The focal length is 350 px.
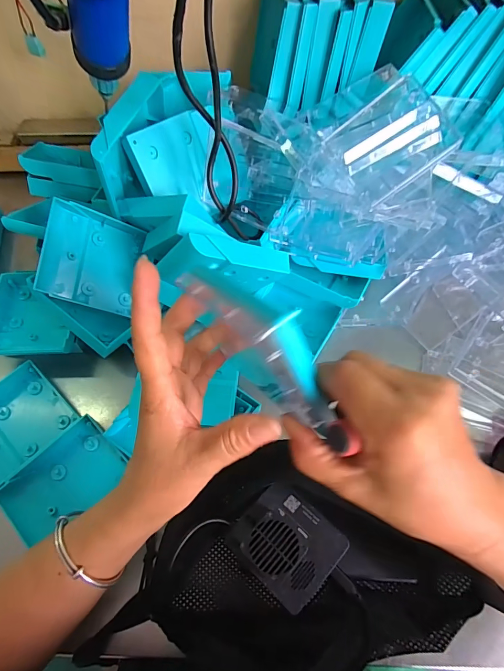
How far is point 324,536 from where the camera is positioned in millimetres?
275

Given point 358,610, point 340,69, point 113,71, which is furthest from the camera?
point 340,69

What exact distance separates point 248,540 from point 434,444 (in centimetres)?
17.2

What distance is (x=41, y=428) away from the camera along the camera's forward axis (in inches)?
14.42

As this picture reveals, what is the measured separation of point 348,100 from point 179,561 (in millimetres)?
534

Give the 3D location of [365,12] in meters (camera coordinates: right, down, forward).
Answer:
(0.113, -0.327, 0.406)

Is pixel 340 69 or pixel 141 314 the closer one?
pixel 141 314

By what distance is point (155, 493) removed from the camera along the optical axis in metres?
0.195

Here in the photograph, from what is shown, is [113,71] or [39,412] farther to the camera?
[39,412]

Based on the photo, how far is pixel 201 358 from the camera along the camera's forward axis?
25.9cm

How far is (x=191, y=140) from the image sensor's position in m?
0.395

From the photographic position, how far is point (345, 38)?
1.380ft

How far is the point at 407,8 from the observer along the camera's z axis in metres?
0.473

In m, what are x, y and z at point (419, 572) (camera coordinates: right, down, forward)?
(0.155, 0.222, 0.316)

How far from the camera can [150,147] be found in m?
0.375

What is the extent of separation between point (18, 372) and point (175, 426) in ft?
0.963

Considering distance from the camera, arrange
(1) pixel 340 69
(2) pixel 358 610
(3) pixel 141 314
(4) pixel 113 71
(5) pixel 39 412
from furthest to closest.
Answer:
(1) pixel 340 69, (5) pixel 39 412, (4) pixel 113 71, (2) pixel 358 610, (3) pixel 141 314

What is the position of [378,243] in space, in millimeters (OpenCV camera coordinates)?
(141, -101, 423)

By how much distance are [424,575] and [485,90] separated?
1.732ft

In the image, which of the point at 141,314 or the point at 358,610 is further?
the point at 358,610

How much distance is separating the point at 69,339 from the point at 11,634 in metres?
0.268

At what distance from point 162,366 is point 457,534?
17.7 cm

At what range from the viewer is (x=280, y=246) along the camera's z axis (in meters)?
0.438
